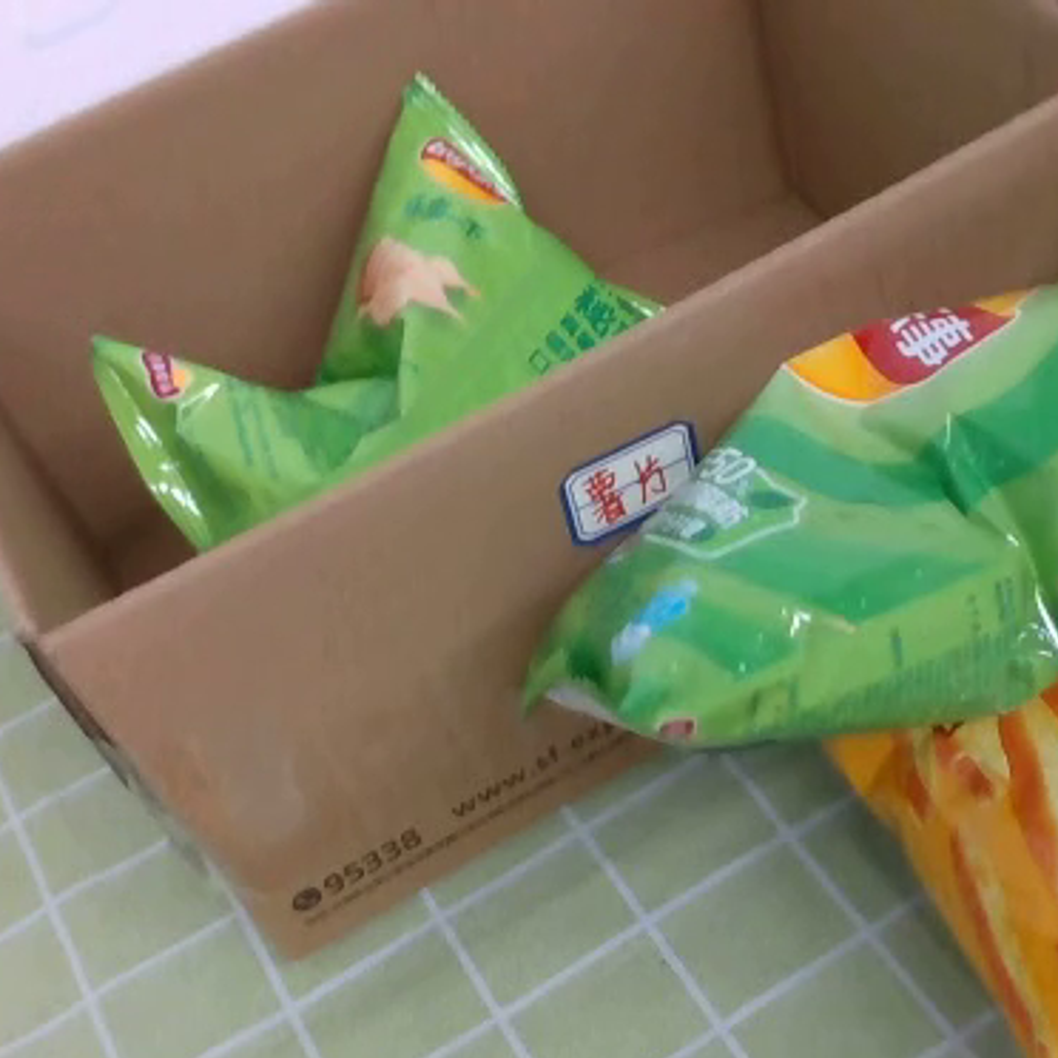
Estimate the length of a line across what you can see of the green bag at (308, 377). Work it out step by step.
Physical size ≈ 14.8 cm
Opposite edges: (160, 499), (519, 207)
Apparent size = √((519 - 160)² + (499 - 207)²) = 463 px
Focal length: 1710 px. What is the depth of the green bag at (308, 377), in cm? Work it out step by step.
Depth = focal length · physical size / apparent size = 1710 · 14.8 / 463 = 54.7 cm
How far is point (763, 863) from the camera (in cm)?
50.0
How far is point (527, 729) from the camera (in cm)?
48.4
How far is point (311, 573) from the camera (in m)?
0.41
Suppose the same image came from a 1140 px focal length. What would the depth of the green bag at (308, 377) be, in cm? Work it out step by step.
Depth = focal length · physical size / apparent size = 1140 · 14.8 / 463 = 36.4 cm
